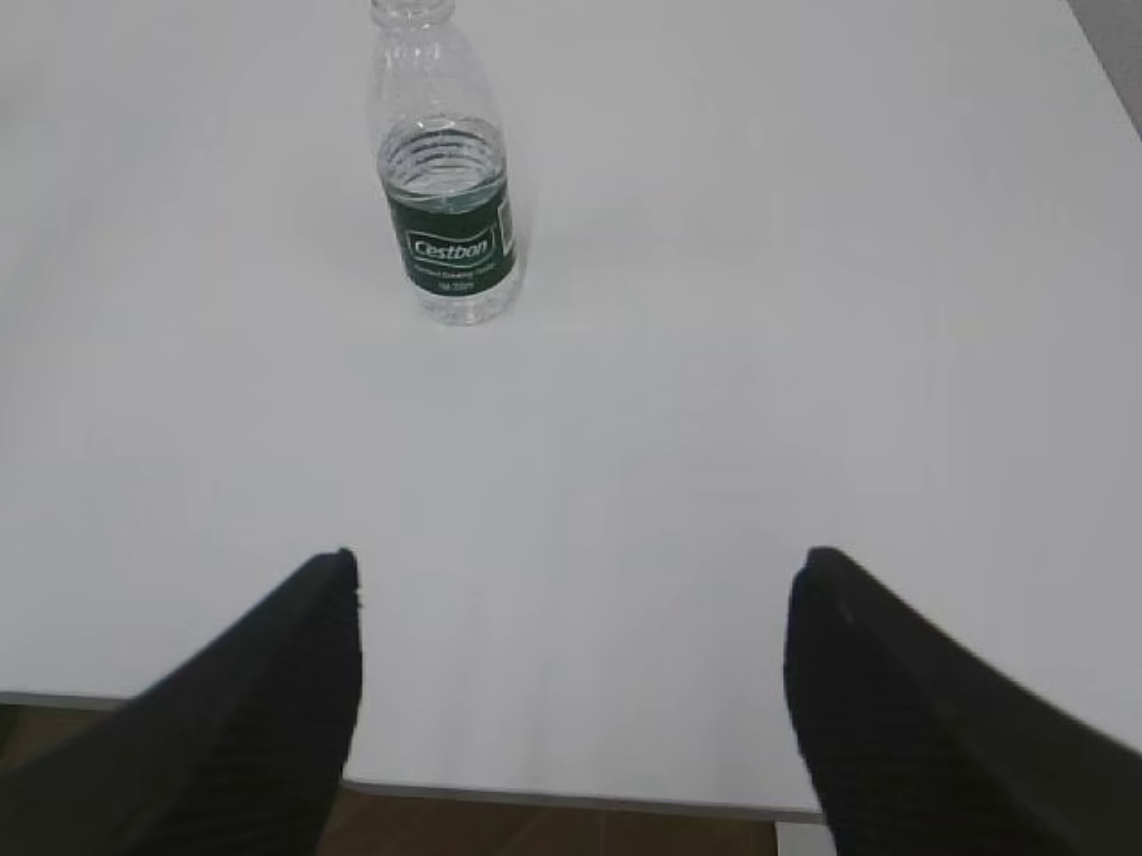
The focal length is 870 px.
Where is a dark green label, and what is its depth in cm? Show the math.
Location: (457, 254)
Edge pixels: (402, 249), (512, 236)
Size in pixels = √((512 − 402)² + (249 − 236)²) = 111 px
Actual size ≈ 5.3 cm
Distance = focal length × actual size / size in pixels = 870 × 5.3 / 111 = 41.5 cm
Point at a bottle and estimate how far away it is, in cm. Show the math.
Location: (434, 123)
Edge pixels: (379, 171), (503, 146)
Size in pixels = √((503 − 379)² + (171 − 146)²) = 126 px
Actual size ≈ 5.6 cm
Distance = focal length × actual size / size in pixels = 870 × 5.6 / 126 = 38.7 cm
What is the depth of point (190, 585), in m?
0.367
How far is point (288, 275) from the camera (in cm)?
47.8
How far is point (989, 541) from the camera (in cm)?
36.9
